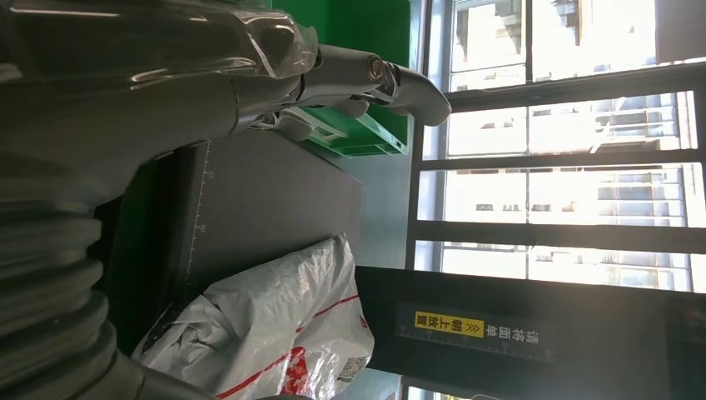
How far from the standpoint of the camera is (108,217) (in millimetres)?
273

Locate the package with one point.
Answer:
[275, 332]

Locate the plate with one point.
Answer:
[266, 201]

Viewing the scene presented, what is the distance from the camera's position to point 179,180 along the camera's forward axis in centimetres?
30.0

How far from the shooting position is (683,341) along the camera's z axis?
0.406 m

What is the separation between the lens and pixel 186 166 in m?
0.303
